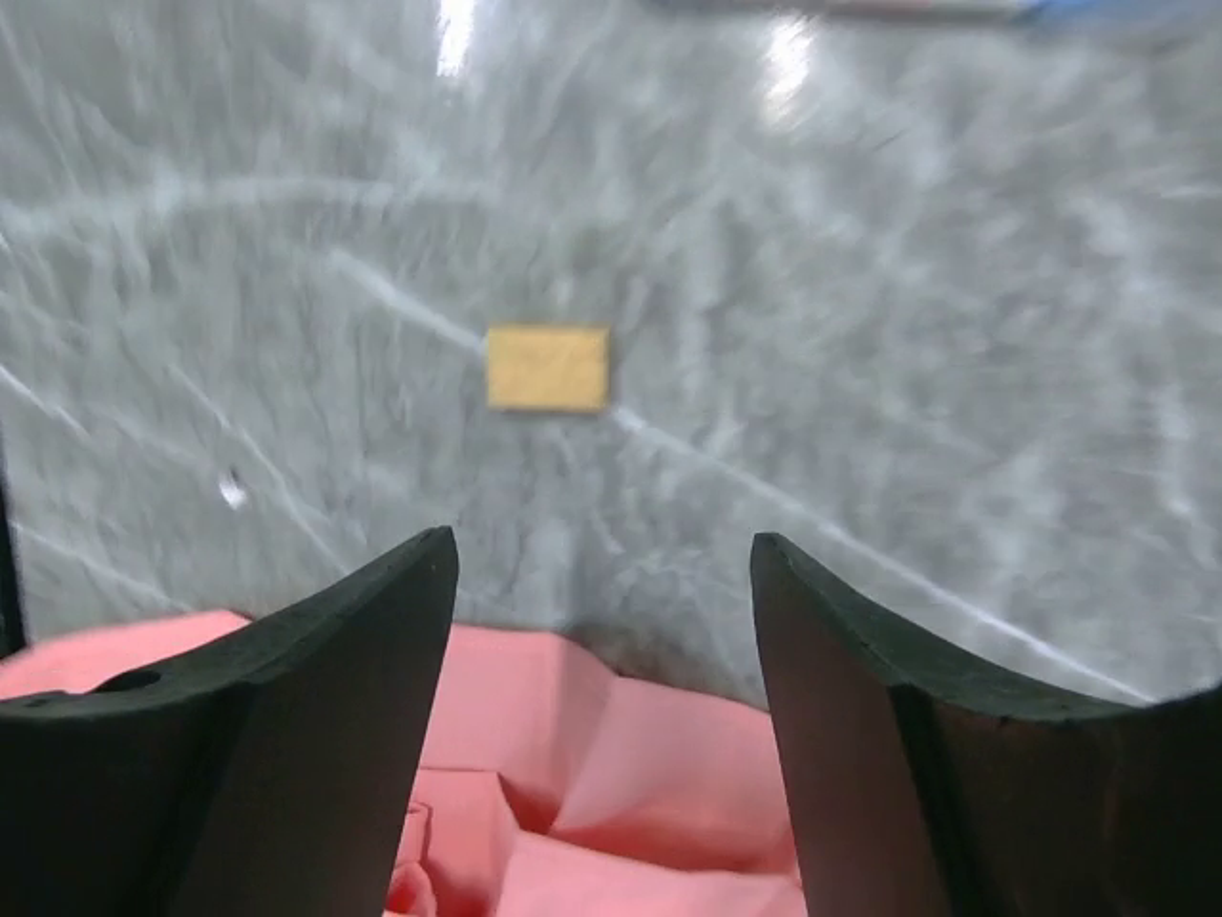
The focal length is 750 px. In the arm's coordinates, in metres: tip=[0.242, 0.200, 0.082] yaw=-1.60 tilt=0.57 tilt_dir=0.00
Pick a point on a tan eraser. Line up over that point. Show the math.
Tan eraser: pixel (547, 367)
Where the gripper would land: (615, 441)
Offset right in the picture ≈ -0.018 m
Offset up in the picture ≈ 0.023 m
Picture right, in the arm's axes = (cos(yaw), sin(yaw)) = (cos(-1.60), sin(-1.60)) = (-0.029, -1.000)
Picture up, in the arm's axes = (-sin(yaw), cos(yaw)) = (1.000, -0.029)
Move = offset right × picture right + offset up × picture up = -0.018 × (-0.029, -1.000) + 0.023 × (1.000, -0.029) = (0.024, 0.017) m
Goal = tip + move = (0.242, 0.200) + (0.024, 0.017) = (0.266, 0.217) m
Distance to move = √(0.024² + 0.017²) = 0.029 m
Lined up before the move (within 0.02 m)? 0.029 ≥ 0.02, so no
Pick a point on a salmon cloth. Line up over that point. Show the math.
Salmon cloth: pixel (573, 765)
Where the gripper would land: (615, 441)
Offset right in the picture ≈ -0.013 m
Offset up in the picture ≈ -0.102 m
Picture right, in the arm's axes = (cos(yaw), sin(yaw)) = (cos(-1.60), sin(-1.60)) = (-0.029, -1.000)
Picture up, in the arm's axes = (-sin(yaw), cos(yaw)) = (1.000, -0.029)
Move = offset right × picture right + offset up × picture up = -0.013 × (-0.029, -1.000) + (-0.102) × (1.000, -0.029) = (-0.102, 0.016) m
Goal = tip + move = (0.242, 0.200) + (-0.102, 0.016) = (0.140, 0.216) m
Distance to move = √((-0.102)² + 0.016²) = 0.103 m
Lined up before the move (within 0.02 m)? 0.103 ≥ 0.02, so no
